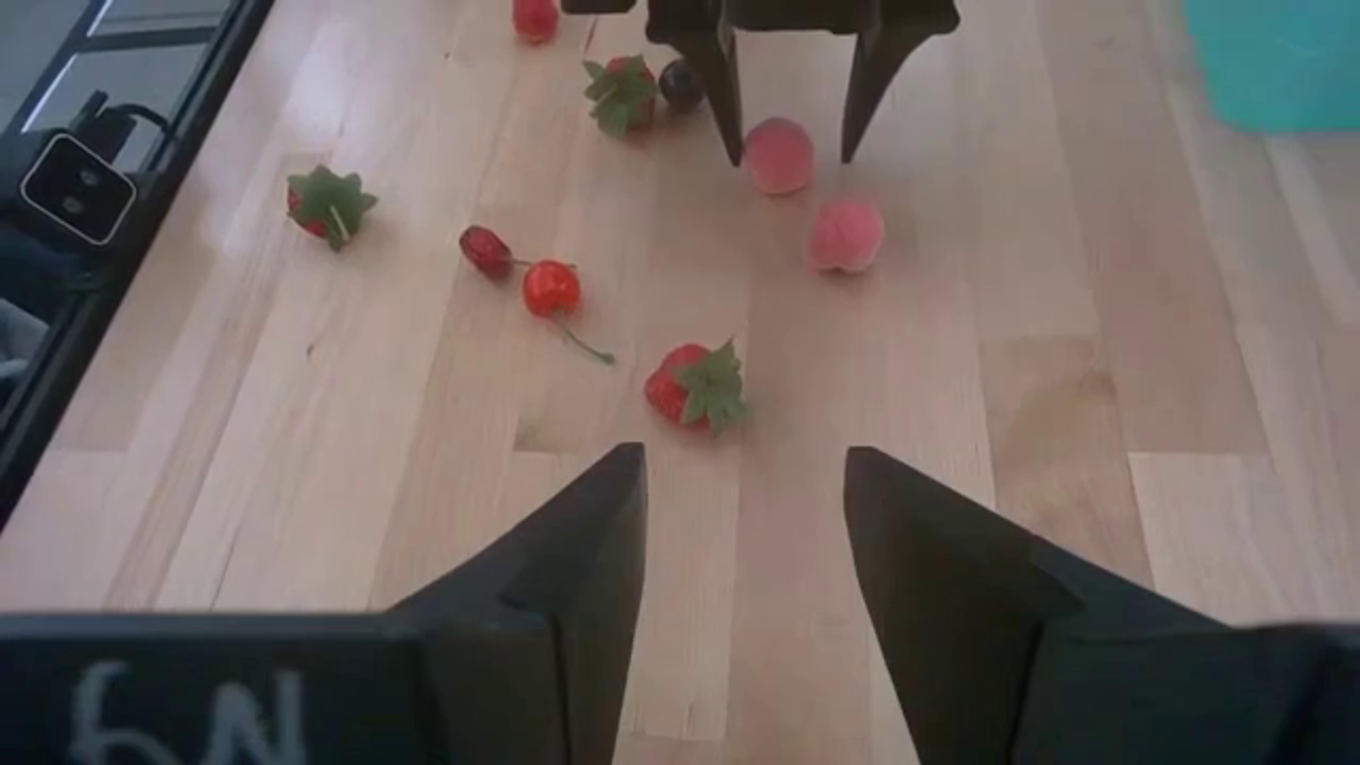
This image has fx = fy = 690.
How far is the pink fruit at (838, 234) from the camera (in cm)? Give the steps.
Physical size ~ 2.8 cm
Endpoints: (812, 232), (882, 239)
Apparent size = sqrt((882 - 812)**2 + (239 - 232)**2) = 70 px
Distance from the camera = focal length * physical size / apparent size = 690 * 2.8 / 70 = 27.6 cm
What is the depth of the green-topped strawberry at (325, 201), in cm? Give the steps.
Physical size ~ 3.1 cm
Endpoints: (306, 228), (343, 176)
Apparent size = sqrt((343 - 306)**2 + (228 - 176)**2) = 64 px
Distance from the camera = focal length * physical size / apparent size = 690 * 3.1 / 64 = 33.4 cm
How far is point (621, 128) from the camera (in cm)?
34.8
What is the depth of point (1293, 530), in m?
0.23
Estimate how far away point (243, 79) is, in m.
0.42
